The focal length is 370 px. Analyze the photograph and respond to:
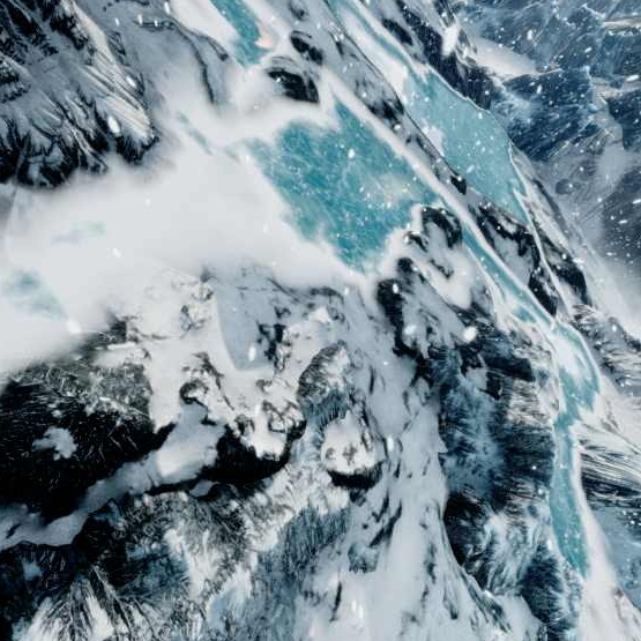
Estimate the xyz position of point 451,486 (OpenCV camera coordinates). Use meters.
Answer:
(1.88, 2.38, 5.40)

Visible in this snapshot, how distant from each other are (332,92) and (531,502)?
9289 millimetres

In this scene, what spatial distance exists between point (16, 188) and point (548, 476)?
24.1 feet

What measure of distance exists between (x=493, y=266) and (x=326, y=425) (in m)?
9.90

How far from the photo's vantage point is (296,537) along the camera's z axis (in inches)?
130

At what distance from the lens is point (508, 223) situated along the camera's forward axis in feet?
41.1

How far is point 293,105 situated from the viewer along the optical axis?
7018 mm

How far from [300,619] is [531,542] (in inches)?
140

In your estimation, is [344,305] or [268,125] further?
[268,125]

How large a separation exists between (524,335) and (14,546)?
34.3 ft

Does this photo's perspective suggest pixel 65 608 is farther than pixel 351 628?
No

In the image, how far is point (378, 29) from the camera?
14080 mm

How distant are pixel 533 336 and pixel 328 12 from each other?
1077cm

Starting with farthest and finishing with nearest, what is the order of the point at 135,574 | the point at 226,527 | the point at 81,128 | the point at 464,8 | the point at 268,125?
the point at 464,8 → the point at 268,125 → the point at 81,128 → the point at 226,527 → the point at 135,574

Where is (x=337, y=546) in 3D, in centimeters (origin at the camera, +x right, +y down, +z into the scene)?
(18, 222, 374)

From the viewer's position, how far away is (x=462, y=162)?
50.1 feet

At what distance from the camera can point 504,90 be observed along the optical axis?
25443 mm

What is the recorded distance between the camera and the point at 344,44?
9420 mm

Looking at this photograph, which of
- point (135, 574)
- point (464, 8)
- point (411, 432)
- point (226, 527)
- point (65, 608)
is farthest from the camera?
point (464, 8)

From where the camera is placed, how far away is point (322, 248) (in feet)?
19.7

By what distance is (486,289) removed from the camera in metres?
9.60

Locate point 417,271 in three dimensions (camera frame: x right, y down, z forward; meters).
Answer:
(1.91, -0.96, 7.16)

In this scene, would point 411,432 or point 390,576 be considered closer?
point 390,576
